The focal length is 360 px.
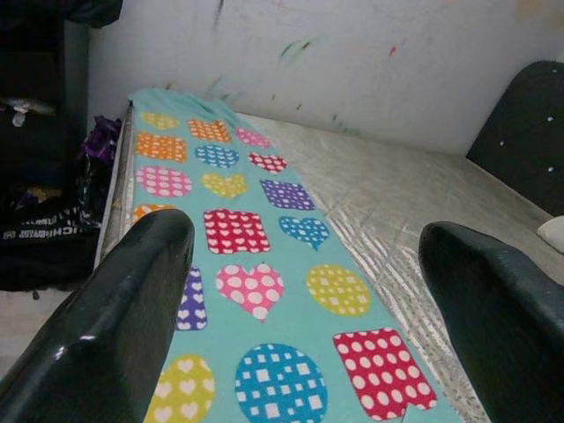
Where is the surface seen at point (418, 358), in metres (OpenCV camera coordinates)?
(0.220, 0.249, 0.597)

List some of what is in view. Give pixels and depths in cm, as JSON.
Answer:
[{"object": "blanket", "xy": [264, 264], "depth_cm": 67.4}]

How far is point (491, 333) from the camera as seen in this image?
72mm

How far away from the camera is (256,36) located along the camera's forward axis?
1.276 meters

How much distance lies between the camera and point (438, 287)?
0.092 metres

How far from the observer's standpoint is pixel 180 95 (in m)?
1.235

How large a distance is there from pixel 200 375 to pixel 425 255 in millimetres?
434

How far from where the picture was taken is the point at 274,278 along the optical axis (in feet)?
2.132

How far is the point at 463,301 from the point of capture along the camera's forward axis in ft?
0.267

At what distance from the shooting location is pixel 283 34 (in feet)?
4.269

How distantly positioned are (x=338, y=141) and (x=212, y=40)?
1.979ft

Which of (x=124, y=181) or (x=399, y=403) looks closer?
(x=399, y=403)

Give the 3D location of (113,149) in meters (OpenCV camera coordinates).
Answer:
(-0.526, -0.181, 1.086)

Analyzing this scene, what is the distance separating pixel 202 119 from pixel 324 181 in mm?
436

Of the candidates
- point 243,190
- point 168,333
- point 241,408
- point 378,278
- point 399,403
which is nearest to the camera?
point 168,333

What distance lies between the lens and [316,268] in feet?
2.342

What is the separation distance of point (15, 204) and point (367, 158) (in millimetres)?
1154

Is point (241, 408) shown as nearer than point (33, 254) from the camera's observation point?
Yes
